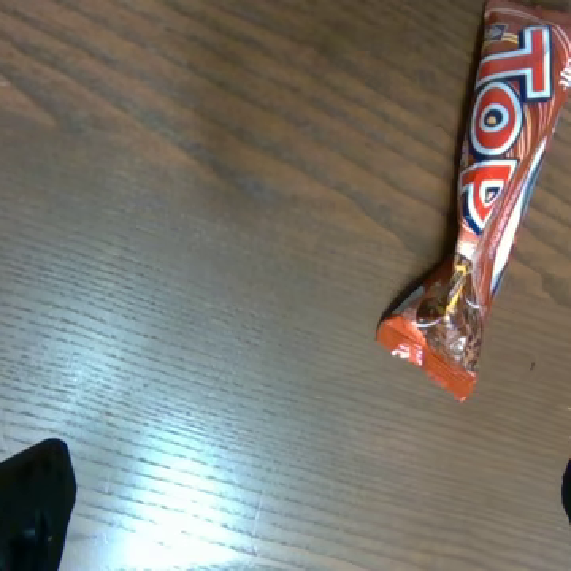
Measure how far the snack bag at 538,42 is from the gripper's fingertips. roughly 204 millimetres
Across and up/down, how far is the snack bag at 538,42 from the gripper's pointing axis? right by 92 millimetres and up by 70 millimetres
